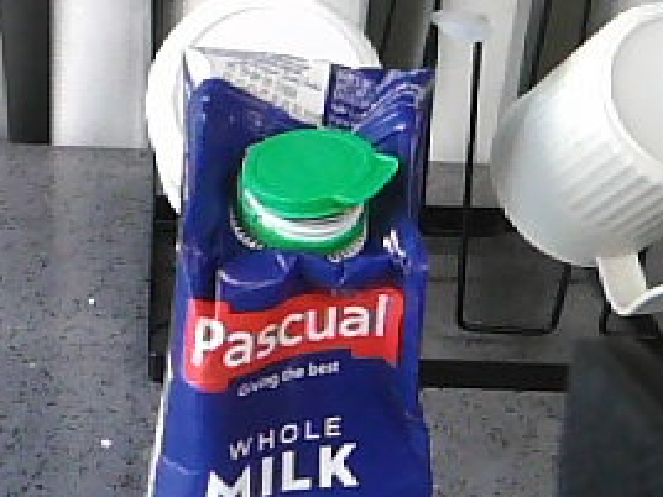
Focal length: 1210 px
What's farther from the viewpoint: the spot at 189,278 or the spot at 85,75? The spot at 85,75.
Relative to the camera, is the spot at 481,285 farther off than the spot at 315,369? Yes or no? Yes.
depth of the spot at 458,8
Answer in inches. 25.8 inches.
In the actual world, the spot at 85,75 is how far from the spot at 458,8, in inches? 8.2 inches.
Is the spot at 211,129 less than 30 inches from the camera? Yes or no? Yes.
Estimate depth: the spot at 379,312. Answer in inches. 10.7 inches.
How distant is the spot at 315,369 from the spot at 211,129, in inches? 2.3 inches.
